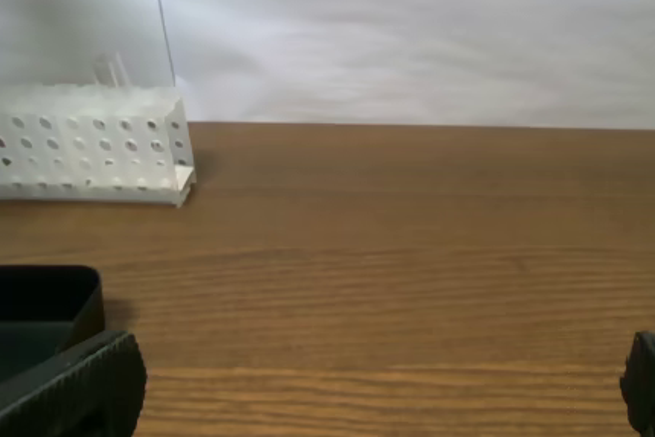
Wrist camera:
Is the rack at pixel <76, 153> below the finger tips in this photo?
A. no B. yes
A
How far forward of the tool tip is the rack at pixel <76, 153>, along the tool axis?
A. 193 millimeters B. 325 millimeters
B
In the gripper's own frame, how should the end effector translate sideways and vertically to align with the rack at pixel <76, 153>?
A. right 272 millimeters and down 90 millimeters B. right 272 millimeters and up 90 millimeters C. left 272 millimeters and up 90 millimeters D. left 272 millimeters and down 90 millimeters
D
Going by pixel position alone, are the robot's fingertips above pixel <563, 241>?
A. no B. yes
A
